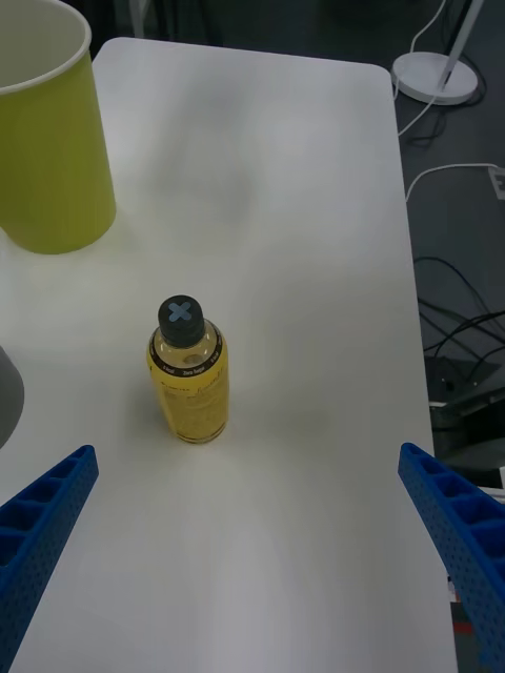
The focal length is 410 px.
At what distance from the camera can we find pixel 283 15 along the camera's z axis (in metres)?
2.622

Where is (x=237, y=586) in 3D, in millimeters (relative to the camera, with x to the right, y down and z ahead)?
(-13, 226, 374)

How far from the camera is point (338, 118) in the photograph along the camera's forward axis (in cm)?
75.8

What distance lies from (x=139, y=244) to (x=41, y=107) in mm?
211

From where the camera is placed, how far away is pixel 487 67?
92.99 inches

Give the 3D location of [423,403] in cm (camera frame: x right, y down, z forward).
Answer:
(19.9, 7.5, 47.5)

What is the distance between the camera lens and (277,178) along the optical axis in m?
0.663

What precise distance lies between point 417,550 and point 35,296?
524 mm

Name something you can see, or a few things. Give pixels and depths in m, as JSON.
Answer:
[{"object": "bottle", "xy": [189, 383], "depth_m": 0.304}]

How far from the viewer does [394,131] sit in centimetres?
74.6

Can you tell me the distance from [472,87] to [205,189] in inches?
87.45

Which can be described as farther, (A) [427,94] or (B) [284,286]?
(A) [427,94]

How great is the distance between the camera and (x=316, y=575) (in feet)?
1.251

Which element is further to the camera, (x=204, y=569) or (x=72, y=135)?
(x=72, y=135)

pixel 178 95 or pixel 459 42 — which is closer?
pixel 178 95

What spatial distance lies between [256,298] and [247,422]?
169 millimetres

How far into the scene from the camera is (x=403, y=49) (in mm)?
2430

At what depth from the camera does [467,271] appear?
1.575 m
